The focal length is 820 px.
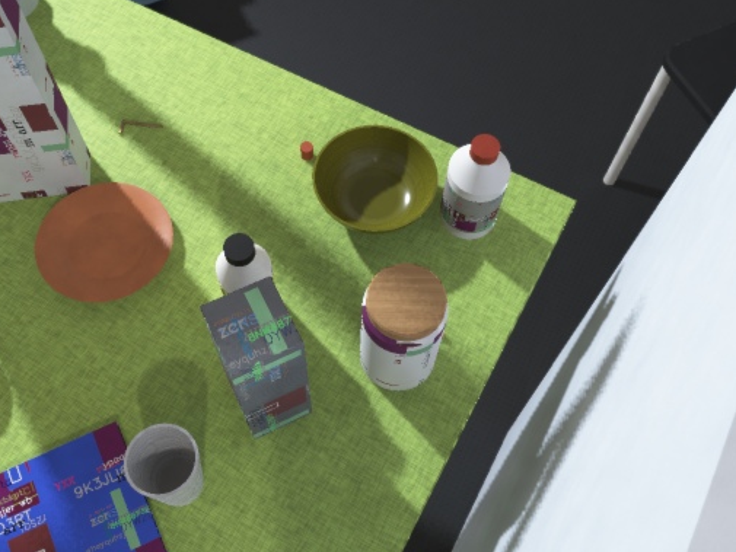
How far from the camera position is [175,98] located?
103.1 centimetres

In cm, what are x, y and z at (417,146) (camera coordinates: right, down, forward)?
(5.7, -15.0, 95.4)

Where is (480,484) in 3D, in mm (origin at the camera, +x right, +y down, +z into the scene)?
(236, 438, 1739)

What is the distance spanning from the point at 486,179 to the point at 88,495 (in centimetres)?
50.9

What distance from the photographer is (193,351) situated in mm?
884

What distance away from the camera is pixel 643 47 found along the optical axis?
7.472 feet

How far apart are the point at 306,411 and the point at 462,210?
10.79 inches

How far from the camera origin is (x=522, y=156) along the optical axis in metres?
2.107

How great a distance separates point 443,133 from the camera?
213.3 centimetres

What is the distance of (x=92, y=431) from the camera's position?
2.725 feet

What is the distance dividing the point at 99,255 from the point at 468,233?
0.418 m

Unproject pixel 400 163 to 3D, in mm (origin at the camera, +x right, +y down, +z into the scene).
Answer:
(38, -133, 977)

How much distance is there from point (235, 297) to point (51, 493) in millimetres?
297

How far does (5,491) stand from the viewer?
0.802 metres

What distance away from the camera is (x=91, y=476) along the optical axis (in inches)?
31.92

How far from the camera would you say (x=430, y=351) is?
788 millimetres
